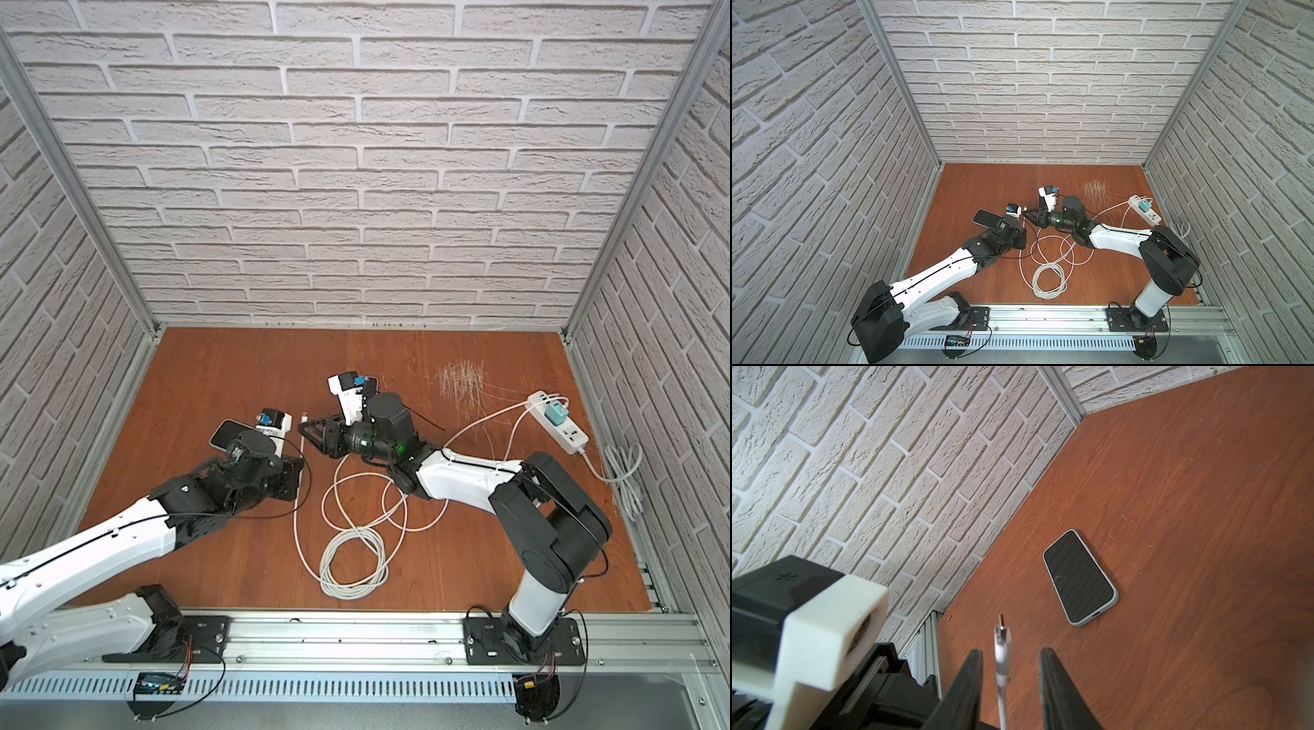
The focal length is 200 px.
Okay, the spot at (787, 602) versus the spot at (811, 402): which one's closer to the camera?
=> the spot at (787, 602)
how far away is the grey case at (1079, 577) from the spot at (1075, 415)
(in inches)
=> 20.5 inches
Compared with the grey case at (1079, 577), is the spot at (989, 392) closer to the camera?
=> nope
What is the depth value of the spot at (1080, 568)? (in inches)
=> 12.4 inches
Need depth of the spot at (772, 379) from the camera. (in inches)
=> 14.8 inches
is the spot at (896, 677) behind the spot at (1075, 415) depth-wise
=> nope
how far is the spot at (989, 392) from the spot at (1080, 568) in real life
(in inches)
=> 18.9 inches
